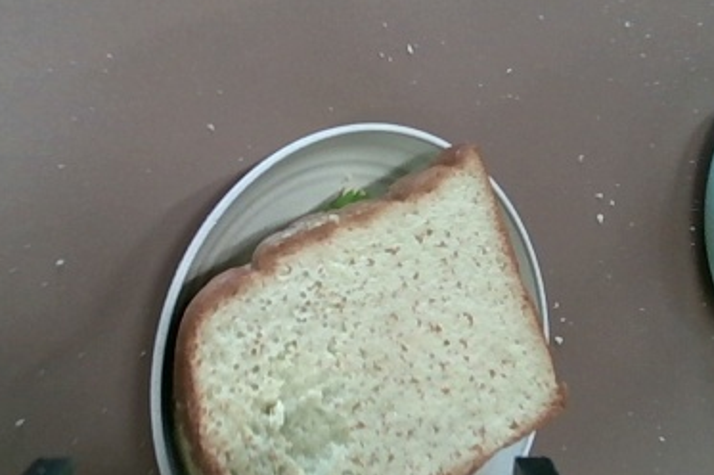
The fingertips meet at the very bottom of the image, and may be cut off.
fingertips—the bread at x=357, y=366 distance? -> 99 millimetres
